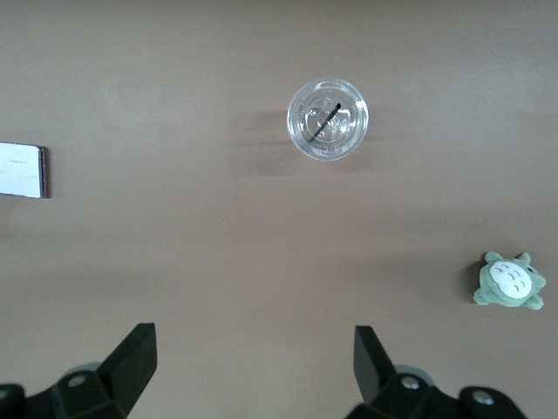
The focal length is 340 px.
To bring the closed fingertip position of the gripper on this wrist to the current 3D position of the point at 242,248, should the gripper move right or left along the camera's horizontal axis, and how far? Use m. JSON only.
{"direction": "left", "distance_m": 0.056}

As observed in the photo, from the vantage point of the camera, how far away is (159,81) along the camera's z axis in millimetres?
537

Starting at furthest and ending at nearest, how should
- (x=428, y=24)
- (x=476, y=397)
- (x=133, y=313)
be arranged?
(x=133, y=313) > (x=428, y=24) > (x=476, y=397)

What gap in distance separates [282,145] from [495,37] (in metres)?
0.371

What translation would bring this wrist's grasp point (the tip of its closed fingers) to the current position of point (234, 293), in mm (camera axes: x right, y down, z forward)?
(-72, 88, 437)

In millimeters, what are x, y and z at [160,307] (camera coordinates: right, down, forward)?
(-218, 175, 607)

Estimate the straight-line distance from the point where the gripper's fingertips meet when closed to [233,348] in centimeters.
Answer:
50.2

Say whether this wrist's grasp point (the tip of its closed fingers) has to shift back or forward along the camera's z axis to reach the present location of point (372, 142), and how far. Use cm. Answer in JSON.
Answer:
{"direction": "forward", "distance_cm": 38.7}

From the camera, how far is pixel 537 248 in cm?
57.9

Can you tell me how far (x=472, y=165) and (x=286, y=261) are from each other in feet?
1.151

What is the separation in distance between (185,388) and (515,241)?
0.655m

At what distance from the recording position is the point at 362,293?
0.598m

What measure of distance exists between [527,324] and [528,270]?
13.4 centimetres

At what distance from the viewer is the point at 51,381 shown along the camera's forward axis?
0.637 m

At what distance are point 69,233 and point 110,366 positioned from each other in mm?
564

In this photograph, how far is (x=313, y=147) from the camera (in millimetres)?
424

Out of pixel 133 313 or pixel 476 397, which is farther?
pixel 133 313

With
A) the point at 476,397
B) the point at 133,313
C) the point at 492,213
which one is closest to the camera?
the point at 476,397

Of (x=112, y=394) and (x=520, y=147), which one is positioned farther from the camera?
(x=520, y=147)

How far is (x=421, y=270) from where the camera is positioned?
589 millimetres

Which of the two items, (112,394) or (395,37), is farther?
(395,37)

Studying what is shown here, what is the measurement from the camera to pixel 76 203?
575 mm

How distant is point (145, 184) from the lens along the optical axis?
56.8 cm

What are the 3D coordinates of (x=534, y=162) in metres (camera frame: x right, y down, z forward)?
(0.420, -0.080, 0.554)

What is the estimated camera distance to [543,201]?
56.5cm

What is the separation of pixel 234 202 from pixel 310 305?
0.753 feet

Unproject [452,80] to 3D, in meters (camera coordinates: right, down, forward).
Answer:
(0.272, -0.207, 0.532)
